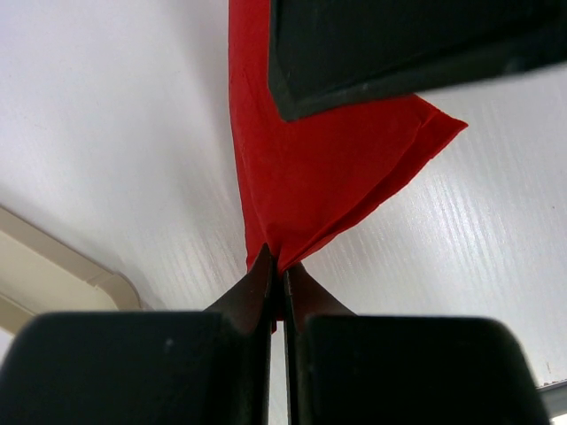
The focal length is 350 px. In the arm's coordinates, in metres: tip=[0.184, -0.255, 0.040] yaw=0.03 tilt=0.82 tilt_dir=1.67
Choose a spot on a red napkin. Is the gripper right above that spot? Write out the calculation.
Red napkin: pixel (315, 173)
Spot straight below the gripper: (281, 246)
Gap right in the image ≈ 0.016 m
Gap up in the image ≈ 0.035 m
Image right, in the arm's axes = (cos(yaw), sin(yaw)) = (cos(0.03), sin(0.03)) = (1.000, 0.030)
Image up, in the arm's axes = (-sin(yaw), cos(yaw)) = (-0.030, 1.000)
Move = gap right × image right + gap up × image up = 0.016 × (1.000, 0.030) + 0.035 × (-0.030, 1.000) = (0.015, 0.035) m
New position = tip + move = (0.184, -0.255) + (0.015, 0.035) = (0.199, -0.220) m
Distance to move = √(0.015² + 0.035²) = 0.038 m
Lined up (within 0.02 m)? 0.038 ≥ 0.02, so no
